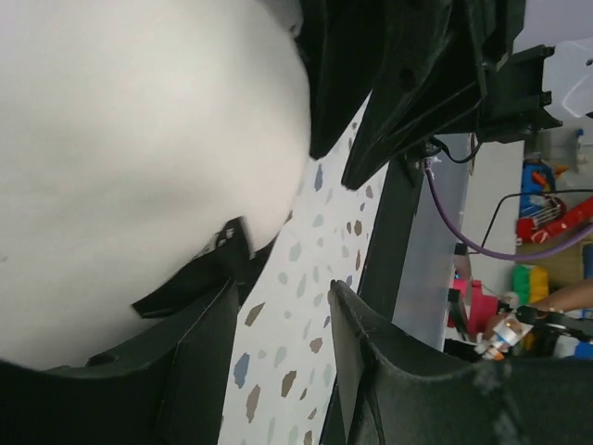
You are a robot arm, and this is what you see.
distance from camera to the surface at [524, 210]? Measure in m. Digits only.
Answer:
2.300
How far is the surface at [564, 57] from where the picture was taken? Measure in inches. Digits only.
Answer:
13.4
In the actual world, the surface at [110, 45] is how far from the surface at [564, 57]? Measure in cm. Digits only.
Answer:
40.1
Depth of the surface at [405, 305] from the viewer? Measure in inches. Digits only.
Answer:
18.8
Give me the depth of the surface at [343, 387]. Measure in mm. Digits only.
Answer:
101
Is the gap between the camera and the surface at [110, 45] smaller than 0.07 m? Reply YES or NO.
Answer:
NO
